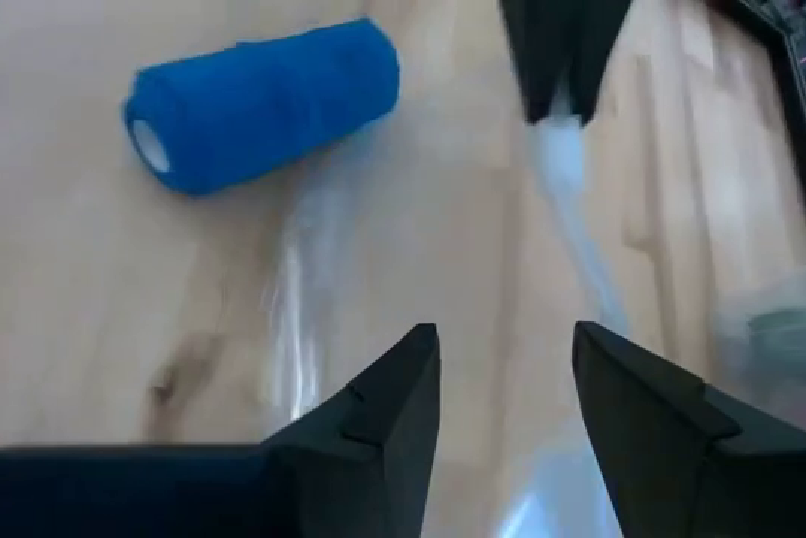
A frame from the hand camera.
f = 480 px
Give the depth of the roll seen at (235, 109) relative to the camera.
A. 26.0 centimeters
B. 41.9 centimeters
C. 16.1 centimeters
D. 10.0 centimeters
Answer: C
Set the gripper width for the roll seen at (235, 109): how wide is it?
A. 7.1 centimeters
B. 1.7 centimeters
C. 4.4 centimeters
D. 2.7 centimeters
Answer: C
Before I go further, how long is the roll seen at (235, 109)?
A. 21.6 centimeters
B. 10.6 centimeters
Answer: B
